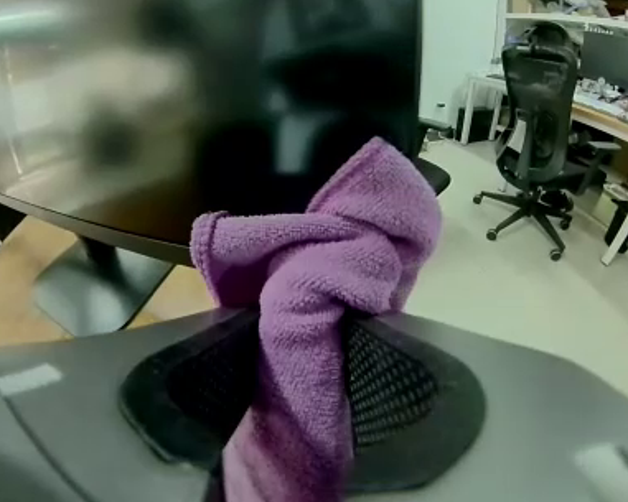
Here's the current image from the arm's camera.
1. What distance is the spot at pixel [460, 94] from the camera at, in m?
1.890
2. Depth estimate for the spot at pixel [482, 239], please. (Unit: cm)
121.2
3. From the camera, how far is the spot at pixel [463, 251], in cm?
117.0
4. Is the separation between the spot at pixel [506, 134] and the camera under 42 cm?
no
